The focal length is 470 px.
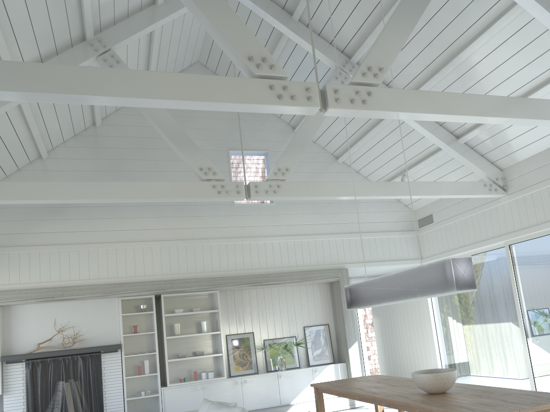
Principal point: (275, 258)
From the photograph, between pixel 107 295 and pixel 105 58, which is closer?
pixel 105 58

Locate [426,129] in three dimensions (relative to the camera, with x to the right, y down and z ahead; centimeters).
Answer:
(218, -186, 683)

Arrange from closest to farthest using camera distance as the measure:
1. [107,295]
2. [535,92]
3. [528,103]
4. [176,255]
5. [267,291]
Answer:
[528,103], [535,92], [107,295], [176,255], [267,291]

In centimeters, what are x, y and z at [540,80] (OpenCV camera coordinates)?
(312, -209, 557)

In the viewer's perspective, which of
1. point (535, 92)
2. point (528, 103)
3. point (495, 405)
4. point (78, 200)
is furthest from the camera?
point (535, 92)

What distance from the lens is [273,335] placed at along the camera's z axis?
27.3 feet

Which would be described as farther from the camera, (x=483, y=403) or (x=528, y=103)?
(x=528, y=103)

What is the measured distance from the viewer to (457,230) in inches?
320

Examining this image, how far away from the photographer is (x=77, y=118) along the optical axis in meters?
7.12

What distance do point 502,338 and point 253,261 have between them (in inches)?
164

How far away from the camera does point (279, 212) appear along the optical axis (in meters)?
8.40

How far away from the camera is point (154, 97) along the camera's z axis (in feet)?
10.6

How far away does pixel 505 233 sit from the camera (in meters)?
7.15

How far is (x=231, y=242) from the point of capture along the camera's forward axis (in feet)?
26.3

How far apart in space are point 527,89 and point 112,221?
19.9 ft

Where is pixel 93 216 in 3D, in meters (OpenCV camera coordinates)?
(-2.84, -0.64, 7.41)

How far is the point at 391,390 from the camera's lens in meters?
4.57

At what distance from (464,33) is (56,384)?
296 inches

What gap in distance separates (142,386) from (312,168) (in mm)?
4806

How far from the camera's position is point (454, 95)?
13.3ft

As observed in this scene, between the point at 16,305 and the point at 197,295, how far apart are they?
8.89 ft

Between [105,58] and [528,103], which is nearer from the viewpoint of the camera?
[528,103]

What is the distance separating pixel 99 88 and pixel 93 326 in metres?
4.92
